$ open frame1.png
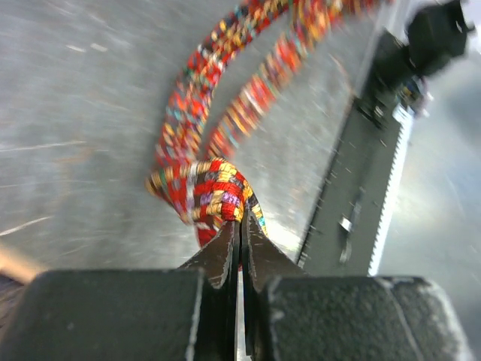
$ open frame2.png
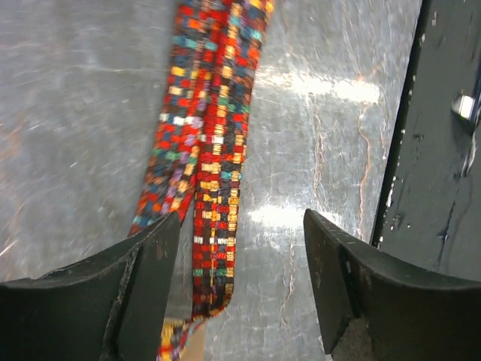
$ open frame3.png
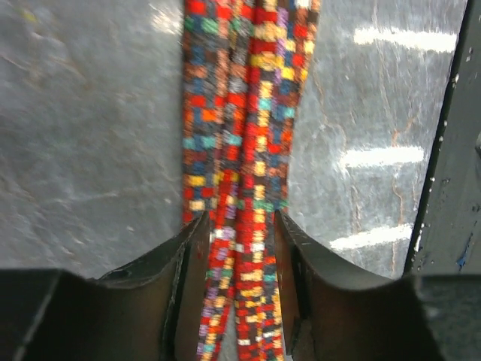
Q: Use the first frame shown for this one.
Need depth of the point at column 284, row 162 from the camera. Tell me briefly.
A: Roughly 42.7 cm from the viewpoint.
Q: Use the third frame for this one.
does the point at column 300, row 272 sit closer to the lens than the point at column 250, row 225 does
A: Yes
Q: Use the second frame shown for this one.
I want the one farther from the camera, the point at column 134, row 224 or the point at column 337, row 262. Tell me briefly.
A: It's the point at column 134, row 224.
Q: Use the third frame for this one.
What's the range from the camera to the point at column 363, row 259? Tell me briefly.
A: I'd estimate 23.6 cm.
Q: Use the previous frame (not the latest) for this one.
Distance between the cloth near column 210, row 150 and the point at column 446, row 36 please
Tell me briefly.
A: Straight line: 21.5 cm.
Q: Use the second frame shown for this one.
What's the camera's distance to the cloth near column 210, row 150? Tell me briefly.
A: About 22.6 cm from the camera.
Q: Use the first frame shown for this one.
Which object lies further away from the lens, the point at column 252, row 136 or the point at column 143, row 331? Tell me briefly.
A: That would be the point at column 252, row 136.
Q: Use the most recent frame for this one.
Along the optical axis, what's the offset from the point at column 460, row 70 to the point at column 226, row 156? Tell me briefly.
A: My estimate is -4.4 cm.
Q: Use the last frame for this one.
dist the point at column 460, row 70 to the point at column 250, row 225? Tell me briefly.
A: About 18.9 cm, straight-line.
